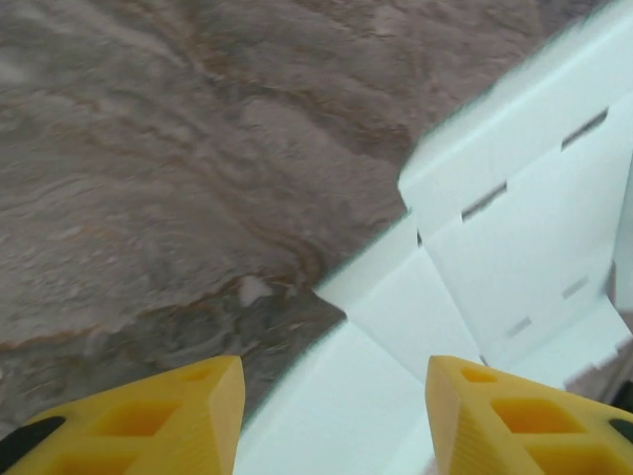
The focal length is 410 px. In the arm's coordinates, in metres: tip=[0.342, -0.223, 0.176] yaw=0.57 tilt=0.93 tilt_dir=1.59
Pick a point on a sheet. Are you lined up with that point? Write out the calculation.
Sheet: at (513, 235)
Spot straight below the gripper: (164, 362)
Gap right in the picture ≈ 0.105 m
Gap up in the picture ≈ 0.054 m
Picture right, in the arm's axes = (cos(yaw), sin(yaw)) = (cos(0.57), sin(0.57)) = (0.842, 0.540)
Picture up, in the arm's axes = (-sin(yaw), cos(yaw)) = (-0.540, 0.842)
Move = gap right × picture right + gap up × picture up = 0.105 × (0.842, 0.540) + 0.054 × (-0.540, 0.842) = (0.059, 0.102) m
New position = tip + move = (0.342, -0.223) + (0.059, 0.102) = (0.401, -0.121) m
Distance to move = √(0.059² + 0.102²) = 0.118 m
Lined up (within 0.02 m)? 0.118 ≥ 0.02, so no
